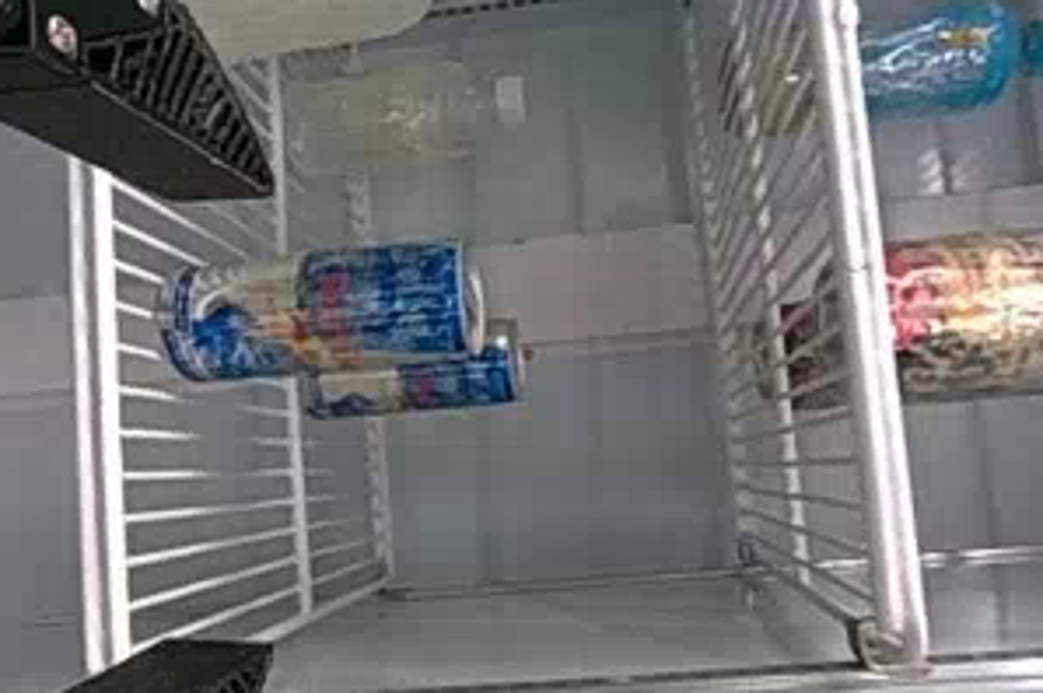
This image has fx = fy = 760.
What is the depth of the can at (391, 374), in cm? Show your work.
Real size ≈ 12.8 cm
Edge pixels: (310, 383), (522, 360)
Size in pixels = √((522 - 310)² + (383 - 360)²) = 213 px
Distance = focal length · real size / size in pixels = 760 · 12.8 / 213 = 45.7 cm
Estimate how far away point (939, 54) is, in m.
0.441
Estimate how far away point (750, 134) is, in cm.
41.8
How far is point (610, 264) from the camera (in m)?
0.610
